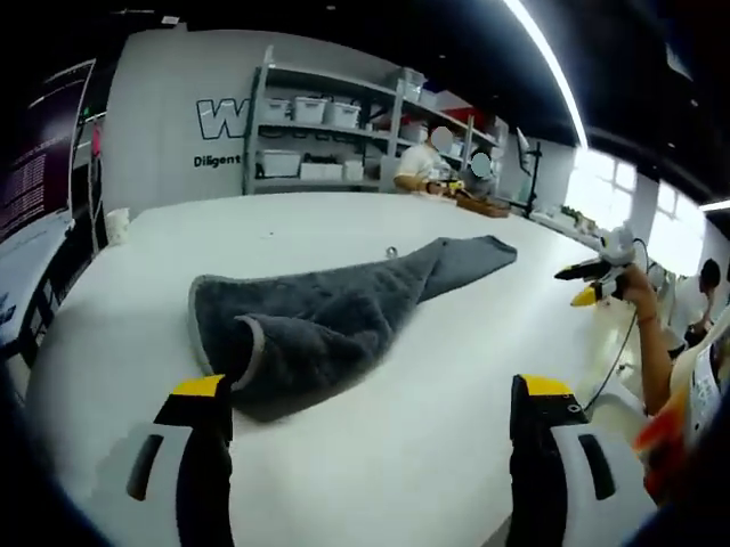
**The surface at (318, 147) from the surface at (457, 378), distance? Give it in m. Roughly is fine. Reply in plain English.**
About 3.0m apart.

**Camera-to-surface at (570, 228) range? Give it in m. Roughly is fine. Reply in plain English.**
Approximately 2.3m.

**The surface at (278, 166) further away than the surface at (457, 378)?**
Yes

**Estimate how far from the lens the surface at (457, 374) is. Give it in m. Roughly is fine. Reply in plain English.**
0.2m from the camera.

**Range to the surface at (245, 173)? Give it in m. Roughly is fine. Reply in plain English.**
2.2m from the camera.

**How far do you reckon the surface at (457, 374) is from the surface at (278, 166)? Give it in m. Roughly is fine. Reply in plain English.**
Around 2.4m.

